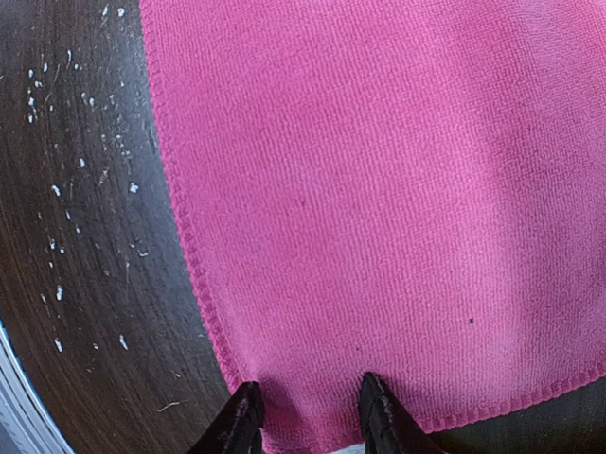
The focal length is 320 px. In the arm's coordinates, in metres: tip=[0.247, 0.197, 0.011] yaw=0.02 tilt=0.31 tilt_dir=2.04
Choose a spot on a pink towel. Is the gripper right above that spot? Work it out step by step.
Pink towel: at (385, 165)
Spot straight below the gripper: (314, 390)
Gap right in the picture ≈ 0.020 m
Gap up in the picture ≈ 0.071 m
Picture right, in the arm's axes = (cos(yaw), sin(yaw)) = (cos(0.02), sin(0.02)) = (1.000, 0.020)
Picture up, in the arm's axes = (-sin(yaw), cos(yaw)) = (-0.020, 1.000)
Move = gap right · picture right + gap up · picture up = 0.020 · (1.000, 0.020) + 0.071 · (-0.020, 1.000) = (0.019, 0.071) m
Target = tip + move = (0.247, 0.197) + (0.019, 0.071) = (0.266, 0.268) m
Length of the move = √(0.019² + 0.071²) = 0.073 m
Lined up (within 0.02 m)? 0.073 ≥ 0.02, so no
